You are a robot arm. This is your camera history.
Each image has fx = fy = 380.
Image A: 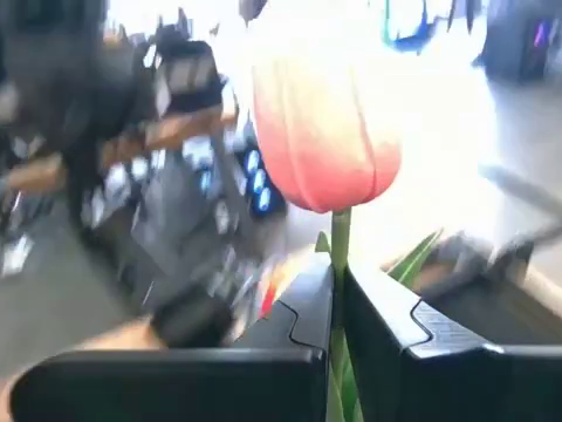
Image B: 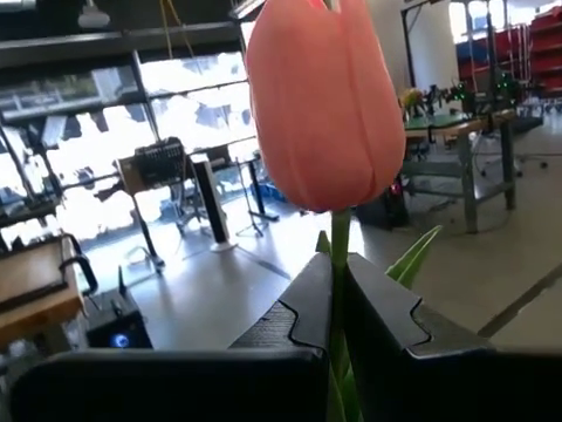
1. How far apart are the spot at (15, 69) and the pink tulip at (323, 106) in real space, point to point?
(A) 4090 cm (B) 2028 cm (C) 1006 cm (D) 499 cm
(D)
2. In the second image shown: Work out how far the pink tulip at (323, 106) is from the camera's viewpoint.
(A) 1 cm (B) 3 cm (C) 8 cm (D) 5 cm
(C)
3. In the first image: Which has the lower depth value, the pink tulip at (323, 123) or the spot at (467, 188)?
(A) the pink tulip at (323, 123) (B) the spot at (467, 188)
(A)
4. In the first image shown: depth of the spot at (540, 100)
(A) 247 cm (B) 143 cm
(A)
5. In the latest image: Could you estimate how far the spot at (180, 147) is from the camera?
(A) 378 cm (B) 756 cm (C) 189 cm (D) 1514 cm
(A)
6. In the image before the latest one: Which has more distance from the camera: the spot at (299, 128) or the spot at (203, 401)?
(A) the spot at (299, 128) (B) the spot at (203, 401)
(A)
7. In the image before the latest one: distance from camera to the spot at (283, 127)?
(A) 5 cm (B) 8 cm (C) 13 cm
(B)
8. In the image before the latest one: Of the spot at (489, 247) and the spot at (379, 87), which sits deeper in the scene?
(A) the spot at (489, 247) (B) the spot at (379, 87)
(A)
